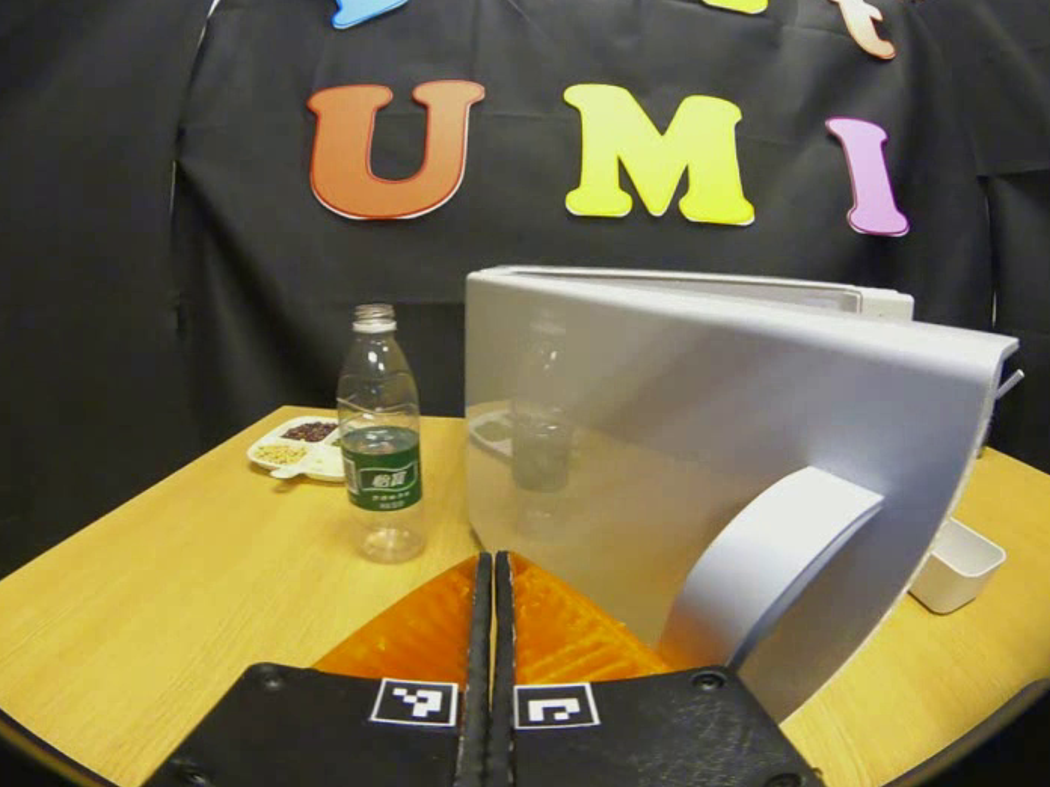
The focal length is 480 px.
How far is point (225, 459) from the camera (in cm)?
48.0
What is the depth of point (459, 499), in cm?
43.4
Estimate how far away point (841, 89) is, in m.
0.686
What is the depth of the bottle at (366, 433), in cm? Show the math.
Actual size ≈ 5.9 cm
Opposite edges: (336, 435), (419, 431)
Apparent size = √((419 − 336)² + (435 − 431)²) = 83 px
Distance = focal length × actual size / apparent size = 480 × 5.9 / 83 = 34.1 cm
